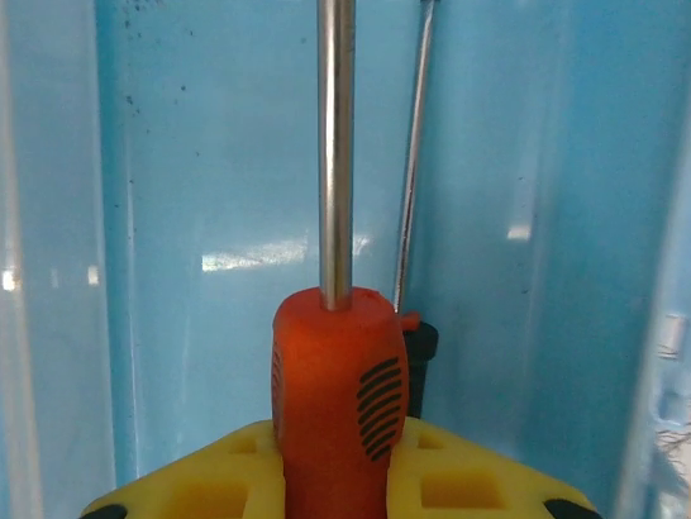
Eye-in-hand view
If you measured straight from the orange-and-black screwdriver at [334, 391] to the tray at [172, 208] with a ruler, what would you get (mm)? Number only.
119
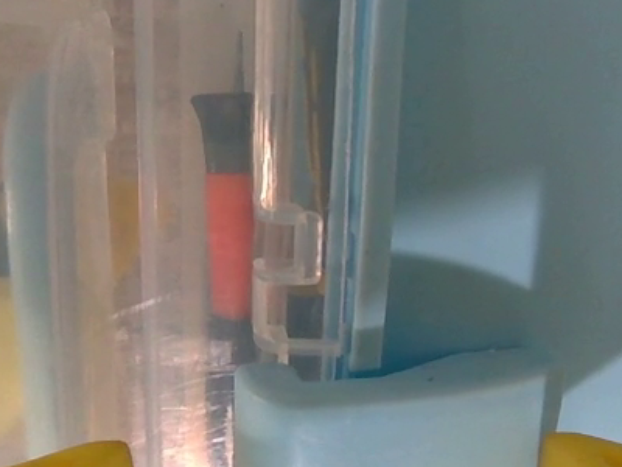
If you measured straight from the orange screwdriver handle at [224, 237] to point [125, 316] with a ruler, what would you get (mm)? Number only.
24
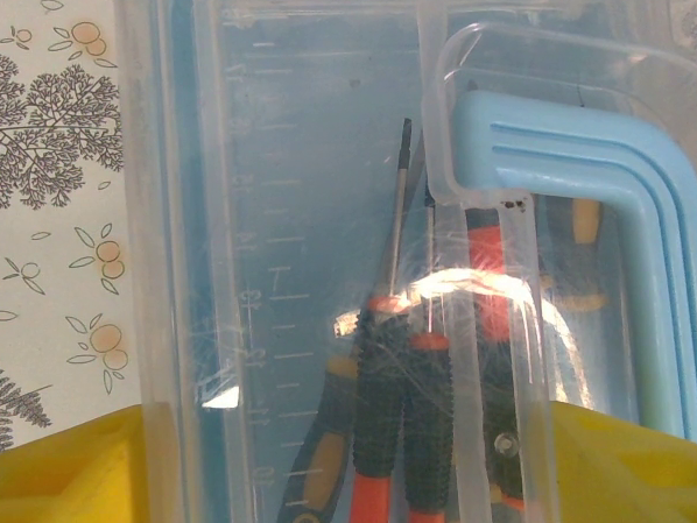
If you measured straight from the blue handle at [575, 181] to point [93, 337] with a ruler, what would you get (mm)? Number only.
189
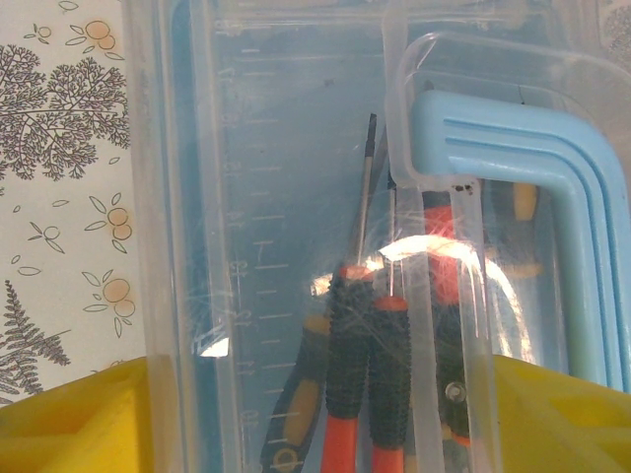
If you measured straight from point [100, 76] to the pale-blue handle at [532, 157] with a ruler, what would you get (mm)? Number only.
202
